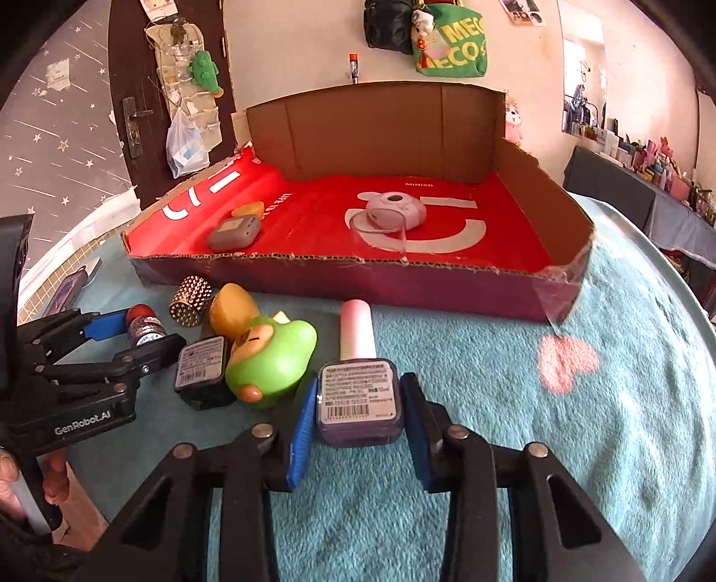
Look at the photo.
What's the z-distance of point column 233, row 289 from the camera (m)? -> 0.147 metres.
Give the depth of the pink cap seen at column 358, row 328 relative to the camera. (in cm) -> 13.4 centimetres.
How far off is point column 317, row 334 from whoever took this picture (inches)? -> 6.2 inches.
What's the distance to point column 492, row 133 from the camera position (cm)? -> 26.3 centimetres.
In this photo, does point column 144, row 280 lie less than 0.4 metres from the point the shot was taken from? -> Yep.
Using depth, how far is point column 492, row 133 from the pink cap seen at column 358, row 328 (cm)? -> 31.6 centimetres.
